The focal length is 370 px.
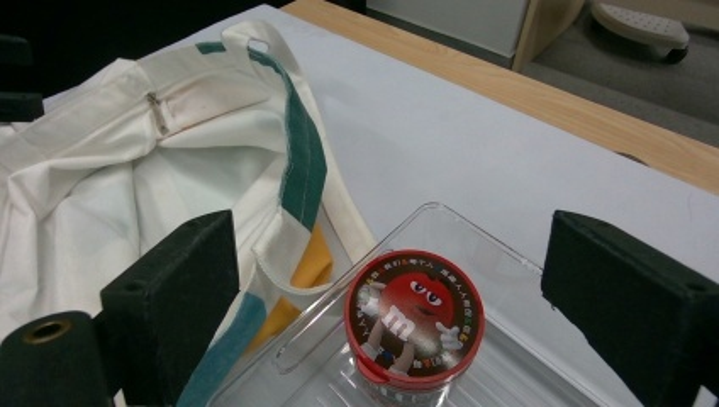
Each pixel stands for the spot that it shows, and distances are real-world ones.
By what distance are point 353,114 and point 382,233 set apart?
153 millimetres

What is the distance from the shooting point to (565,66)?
4.733 ft

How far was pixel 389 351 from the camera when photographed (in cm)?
15.8

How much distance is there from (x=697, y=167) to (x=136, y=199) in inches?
20.29

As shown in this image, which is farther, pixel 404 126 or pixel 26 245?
pixel 404 126

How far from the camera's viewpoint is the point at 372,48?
0.504 metres

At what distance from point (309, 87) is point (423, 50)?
0.642ft

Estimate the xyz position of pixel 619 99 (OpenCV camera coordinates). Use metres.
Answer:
(0.928, -0.370, 1.300)

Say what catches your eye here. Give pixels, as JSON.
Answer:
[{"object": "red-lidded clear candy jar", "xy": [414, 326]}, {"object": "clear plastic tray", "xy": [473, 233]}]

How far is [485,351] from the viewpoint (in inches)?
9.10

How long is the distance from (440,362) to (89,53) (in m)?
0.882

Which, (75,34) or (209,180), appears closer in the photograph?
(209,180)

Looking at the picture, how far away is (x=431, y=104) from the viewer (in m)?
0.392

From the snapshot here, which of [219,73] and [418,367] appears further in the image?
[219,73]

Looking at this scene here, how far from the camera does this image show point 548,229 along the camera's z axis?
28.5 centimetres

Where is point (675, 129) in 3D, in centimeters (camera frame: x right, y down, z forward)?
(102.9, -23.8, 118.7)

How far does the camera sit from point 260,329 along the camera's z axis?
0.210 metres

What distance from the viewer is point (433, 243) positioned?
0.283 meters
